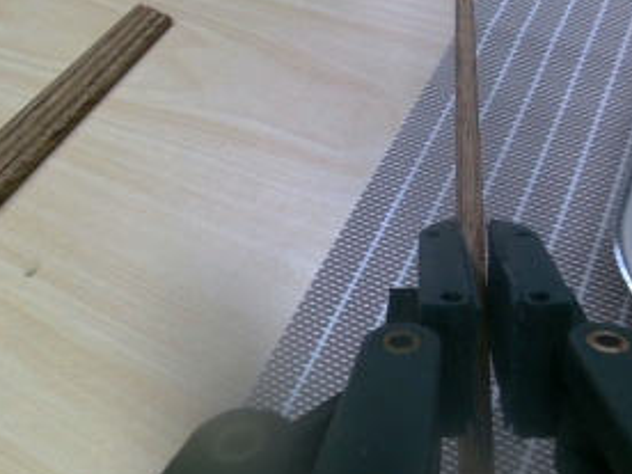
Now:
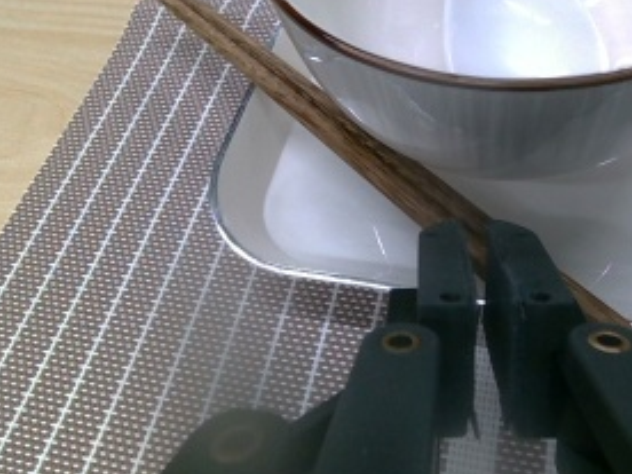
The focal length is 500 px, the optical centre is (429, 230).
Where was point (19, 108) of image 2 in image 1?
[349, 100]
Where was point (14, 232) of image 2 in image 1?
[358, 229]
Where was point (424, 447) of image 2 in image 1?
on the gripper
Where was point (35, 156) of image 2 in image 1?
[371, 151]
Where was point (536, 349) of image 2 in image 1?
on the gripper
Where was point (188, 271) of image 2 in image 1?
hidden
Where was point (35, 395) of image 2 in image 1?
hidden
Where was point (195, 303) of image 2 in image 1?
hidden
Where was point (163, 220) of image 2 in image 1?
hidden
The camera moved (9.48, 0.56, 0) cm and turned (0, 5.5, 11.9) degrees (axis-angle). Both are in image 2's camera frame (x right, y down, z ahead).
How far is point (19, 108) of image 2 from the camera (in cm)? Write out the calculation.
Match in image 1: (349, 100)
Lens distortion: small
Without the rotation = (349, 100) rotated by (0, -5.5, -11.9) degrees = (273, 122)
Disparity in x = 273 - 19 = 254 px
Pixels from centre = 273 - 429 = -156 px
Depth = (focal length * move right - pixels from centre * move ahead) / disparity = (500 * 9.48 - (-156) * 0) / 254 = (4740 - 0) / 254 = 4740 / 254 = 18.7 cm
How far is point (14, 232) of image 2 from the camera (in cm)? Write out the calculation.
Match in image 1: (358, 229)
Lens distortion: small
Without the rotation = (358, 229) rotated by (0, -5.5, -11.9) degrees = (310, 249)
Disparity in x = 310 - 14 = 296 px
Pixels from centre = 310 - 429 = -119 px
Depth = (focal length * move right - pixels from centre * move ahead) / disparity = (500 * 9.48 - (-119) * 0) / 296 = (4740 - 0) / 296 = 4740 / 296 = 16.0 cm
